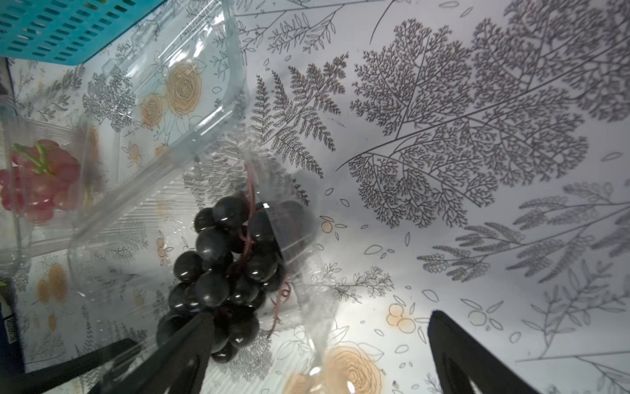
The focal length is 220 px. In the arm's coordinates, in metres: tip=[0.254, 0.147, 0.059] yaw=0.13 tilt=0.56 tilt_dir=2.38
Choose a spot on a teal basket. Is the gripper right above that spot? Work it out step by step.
Teal basket: at (60, 32)
Going straight down, the gripper lands at: (348, 279)
Error right in the image ≈ -0.248 m
Error up in the image ≈ 0.181 m
Image right, in the arm's axes = (cos(yaw), sin(yaw)) = (cos(0.13), sin(0.13)) = (0.992, 0.130)
Image up, in the arm's axes = (-sin(yaw), cos(yaw)) = (-0.130, 0.992)
Move = error right * image right + error up * image up = -0.248 * (0.992, 0.130) + 0.181 * (-0.130, 0.992) = (-0.270, 0.147) m
Goal = tip + move = (0.254, 0.147) + (-0.270, 0.147) = (-0.016, 0.294) m
Length of the move = sqrt((-0.270)^2 + 0.147^2) = 0.307 m
Lined up (within 0.02 m)? 0.307 >= 0.02, so no
